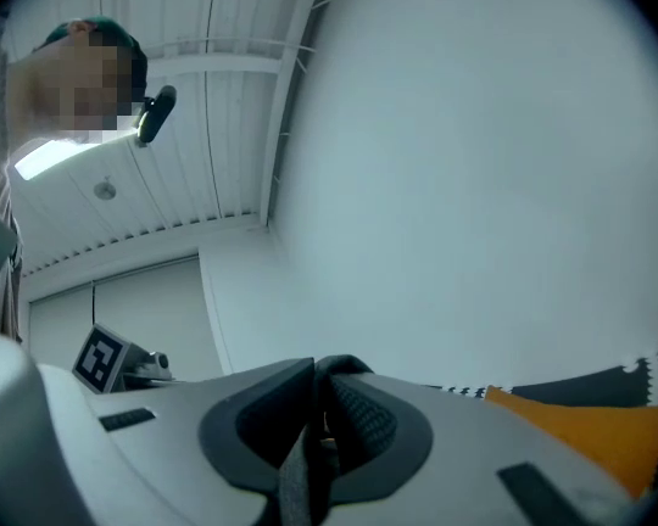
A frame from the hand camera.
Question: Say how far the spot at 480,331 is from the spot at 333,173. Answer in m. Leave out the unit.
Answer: 1.096

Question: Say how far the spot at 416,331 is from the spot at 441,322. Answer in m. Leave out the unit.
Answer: 0.150

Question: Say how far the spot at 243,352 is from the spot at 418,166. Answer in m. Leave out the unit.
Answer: 2.170

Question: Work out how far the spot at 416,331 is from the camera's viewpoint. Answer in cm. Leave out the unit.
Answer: 76.1

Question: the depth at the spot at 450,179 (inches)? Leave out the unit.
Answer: 20.7

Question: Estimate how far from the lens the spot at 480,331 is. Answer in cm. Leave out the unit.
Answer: 50.6

